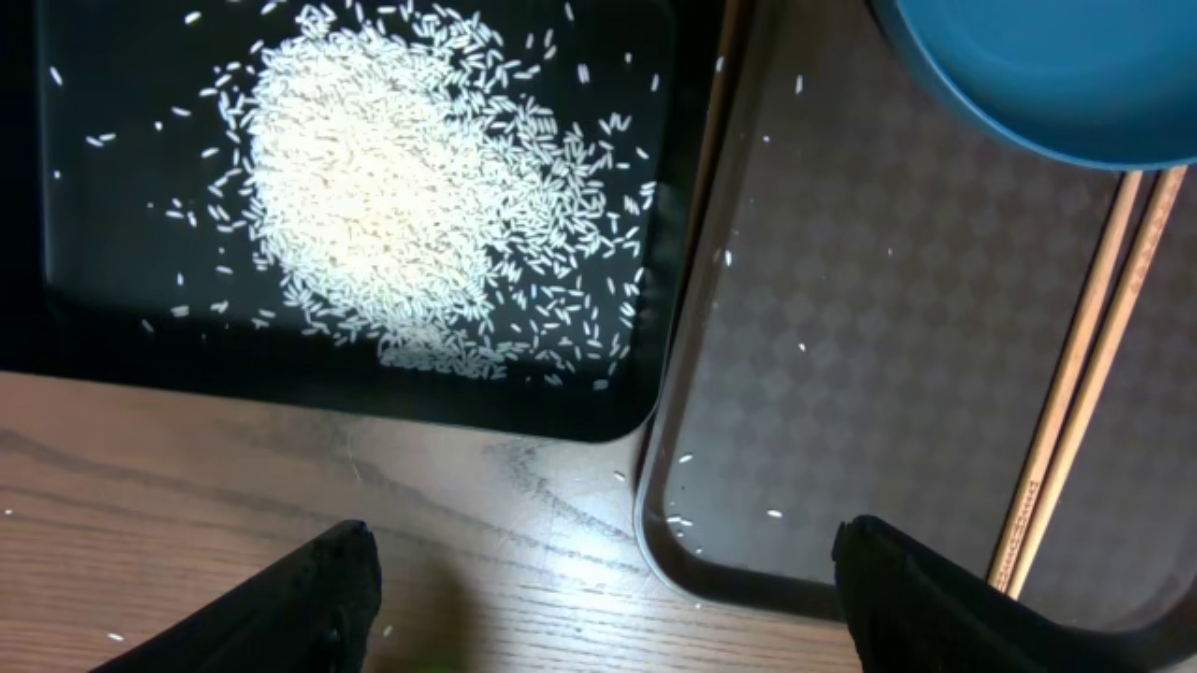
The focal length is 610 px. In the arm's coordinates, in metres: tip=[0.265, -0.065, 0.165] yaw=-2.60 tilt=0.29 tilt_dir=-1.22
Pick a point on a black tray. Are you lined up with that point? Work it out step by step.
Black tray: at (94, 253)
Where the gripper would land: (578, 347)
Error right in the picture ≈ -0.201 m
Error up in the picture ≈ 0.040 m
Picture right, in the arm's axes = (cos(yaw), sin(yaw)) = (cos(-2.60), sin(-2.60)) = (-0.857, -0.516)
Picture up, in the arm's axes = (-sin(yaw), cos(yaw)) = (0.516, -0.857)
Move = error right × picture right + error up × picture up = -0.201 × (-0.857, -0.516) + 0.040 × (0.516, -0.857) = (0.193, 0.069) m
Target = tip + move = (0.265, -0.065) + (0.193, 0.069) = (0.458, 0.004) m
Length of the move = √(0.193² + 0.069²) = 0.205 m
Lined up (within 0.02 m)? 0.205 ≥ 0.02, so no
